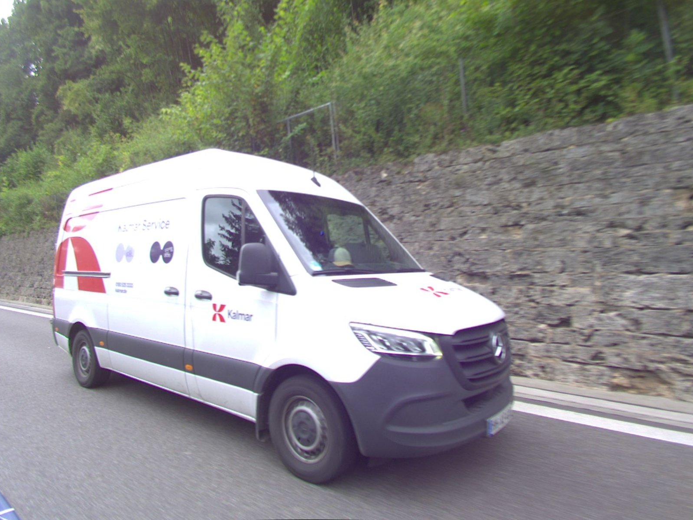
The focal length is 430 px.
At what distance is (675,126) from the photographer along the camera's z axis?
520 centimetres

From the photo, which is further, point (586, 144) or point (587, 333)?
point (586, 144)

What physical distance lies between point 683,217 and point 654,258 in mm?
501

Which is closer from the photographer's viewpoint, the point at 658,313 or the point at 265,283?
the point at 265,283

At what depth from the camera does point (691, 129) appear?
5.12m

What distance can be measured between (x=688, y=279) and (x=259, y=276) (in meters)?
4.46

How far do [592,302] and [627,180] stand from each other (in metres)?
1.45

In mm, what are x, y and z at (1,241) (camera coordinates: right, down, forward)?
(-18440, -973, 21651)

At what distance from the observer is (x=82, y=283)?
16.4 feet

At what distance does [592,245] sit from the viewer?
17.5 ft

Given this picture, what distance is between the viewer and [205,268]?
392 centimetres

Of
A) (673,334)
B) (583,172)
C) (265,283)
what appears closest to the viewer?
(265,283)

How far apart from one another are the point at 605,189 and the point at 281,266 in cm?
397

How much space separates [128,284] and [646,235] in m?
5.67

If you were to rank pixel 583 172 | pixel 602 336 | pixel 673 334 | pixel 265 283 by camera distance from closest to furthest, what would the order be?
1. pixel 265 283
2. pixel 673 334
3. pixel 602 336
4. pixel 583 172

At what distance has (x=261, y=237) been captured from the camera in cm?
571

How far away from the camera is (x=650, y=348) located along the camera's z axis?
4.79m

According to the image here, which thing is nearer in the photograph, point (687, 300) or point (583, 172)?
point (687, 300)

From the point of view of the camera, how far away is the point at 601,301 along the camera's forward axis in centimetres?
517

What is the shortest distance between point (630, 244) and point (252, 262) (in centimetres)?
420

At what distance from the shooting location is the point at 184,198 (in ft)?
15.8

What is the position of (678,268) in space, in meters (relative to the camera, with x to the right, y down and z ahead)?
(3.48, 0.08, 4.85)

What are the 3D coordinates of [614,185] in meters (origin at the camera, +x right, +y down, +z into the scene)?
(3.15, -0.86, 5.38)
